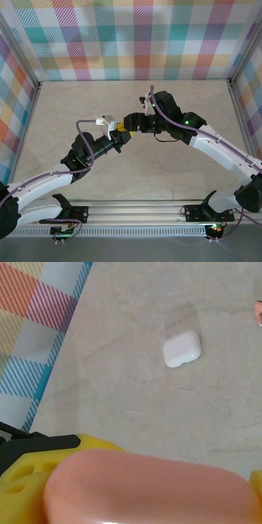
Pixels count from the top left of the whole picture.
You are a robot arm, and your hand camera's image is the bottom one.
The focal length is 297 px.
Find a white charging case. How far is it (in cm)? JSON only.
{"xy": [181, 349], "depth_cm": 41.8}
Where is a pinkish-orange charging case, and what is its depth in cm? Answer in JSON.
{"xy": [150, 500], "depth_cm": 7.0}
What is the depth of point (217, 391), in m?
0.390
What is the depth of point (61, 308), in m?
0.693
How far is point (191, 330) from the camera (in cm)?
42.0
